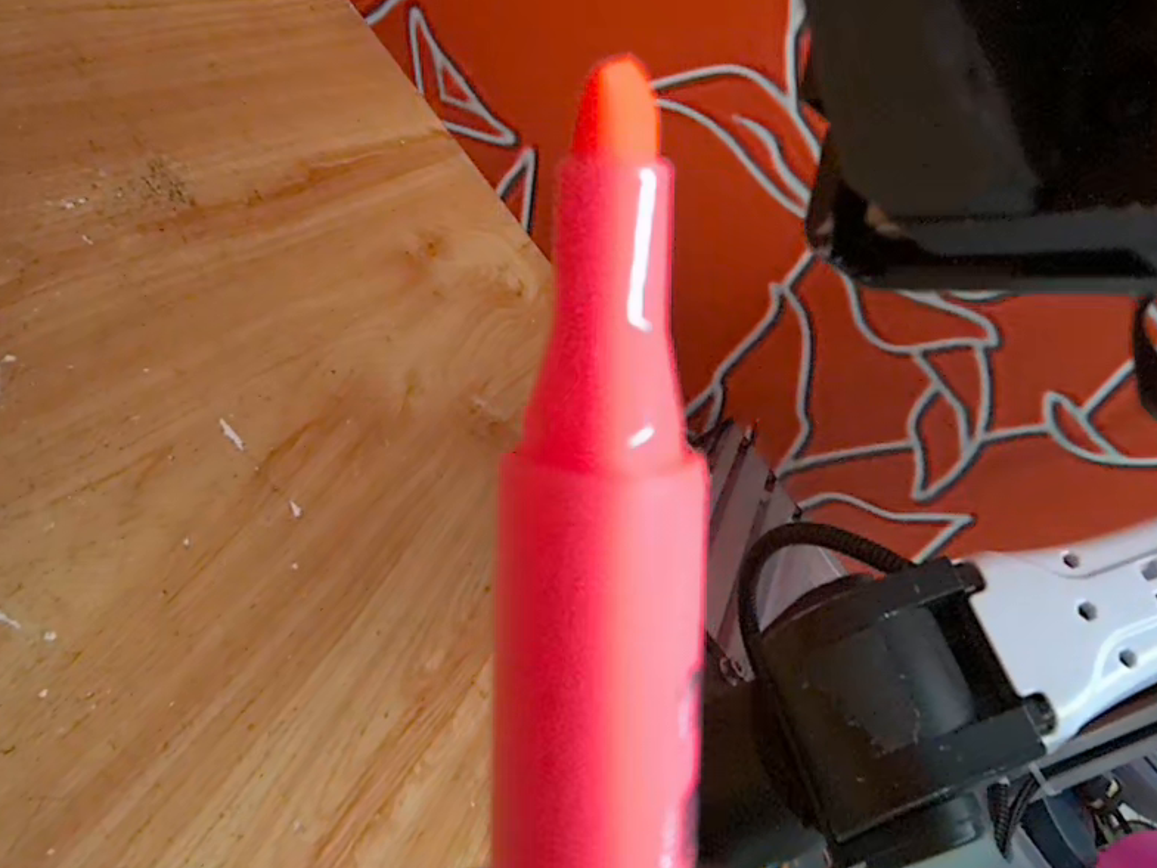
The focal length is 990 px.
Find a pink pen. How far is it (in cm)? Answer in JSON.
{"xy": [602, 483], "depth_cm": 6.4}
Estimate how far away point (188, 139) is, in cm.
42.1
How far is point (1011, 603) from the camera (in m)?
0.344
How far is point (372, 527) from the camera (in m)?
0.376
